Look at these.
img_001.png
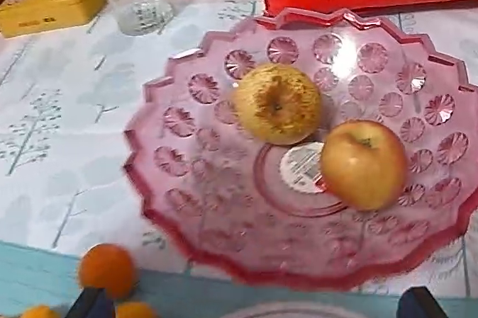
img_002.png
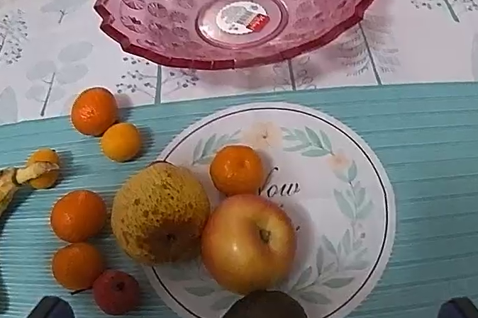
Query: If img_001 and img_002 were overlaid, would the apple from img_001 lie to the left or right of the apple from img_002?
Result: Right.
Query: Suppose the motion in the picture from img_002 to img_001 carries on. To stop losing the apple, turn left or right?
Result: Right.
